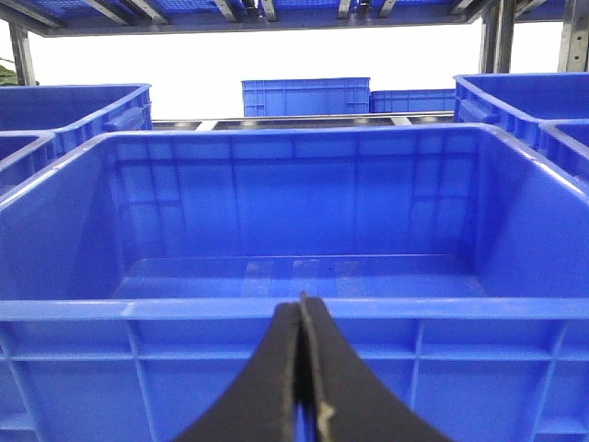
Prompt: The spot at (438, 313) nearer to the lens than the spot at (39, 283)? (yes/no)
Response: Yes

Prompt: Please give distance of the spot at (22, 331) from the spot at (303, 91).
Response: About 138.8 centimetres.

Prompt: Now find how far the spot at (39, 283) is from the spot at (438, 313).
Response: 31.2 centimetres

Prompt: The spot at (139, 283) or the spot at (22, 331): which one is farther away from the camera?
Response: Probably the spot at (139, 283).

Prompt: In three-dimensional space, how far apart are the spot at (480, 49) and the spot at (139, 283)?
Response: Estimated: 181.0 centimetres.

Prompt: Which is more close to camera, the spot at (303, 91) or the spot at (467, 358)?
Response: The closer one is the spot at (467, 358).

